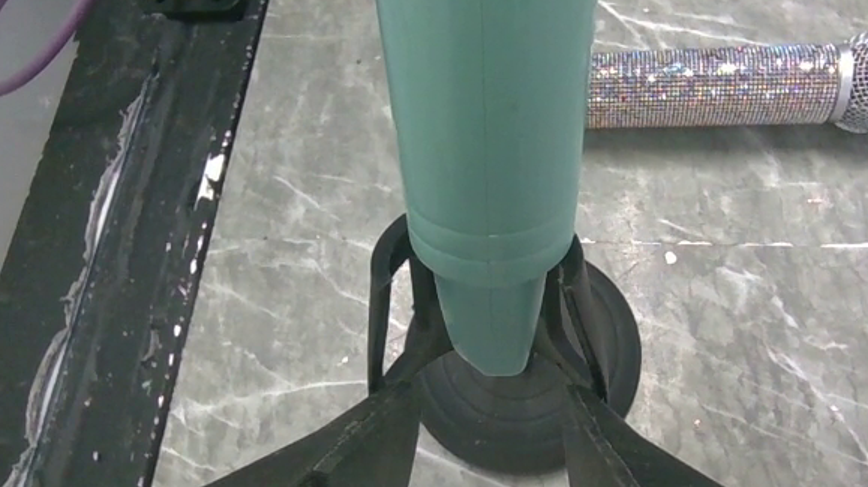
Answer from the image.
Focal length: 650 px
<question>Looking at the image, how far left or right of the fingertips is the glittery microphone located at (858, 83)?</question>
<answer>Approximately 6.9 in to the right.</answer>
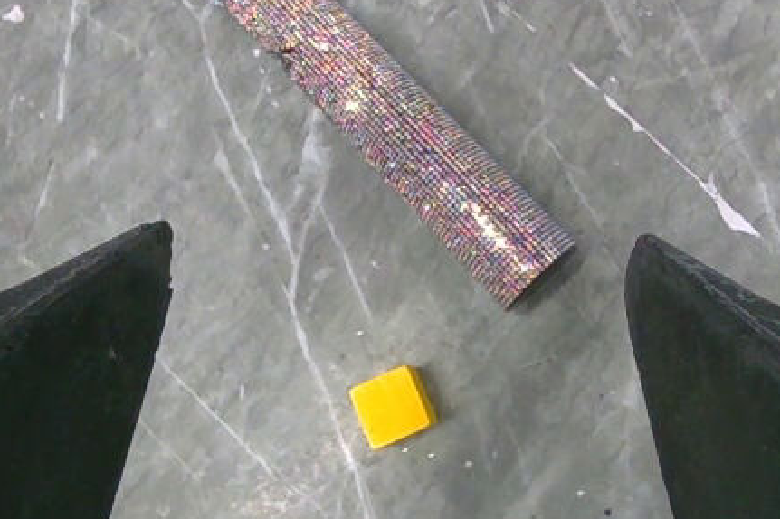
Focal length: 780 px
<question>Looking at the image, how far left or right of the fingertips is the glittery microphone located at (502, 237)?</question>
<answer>Approximately 1.3 in to the right.</answer>
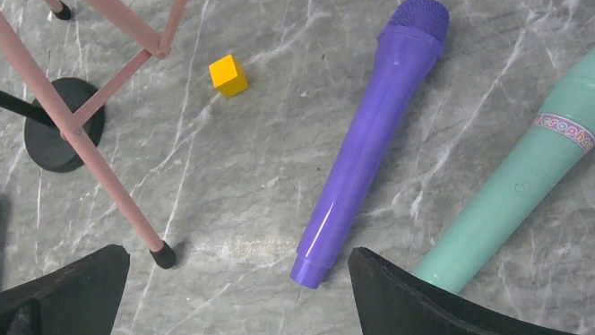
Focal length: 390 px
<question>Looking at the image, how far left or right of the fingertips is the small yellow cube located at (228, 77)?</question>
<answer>Approximately 0.6 in to the left.</answer>
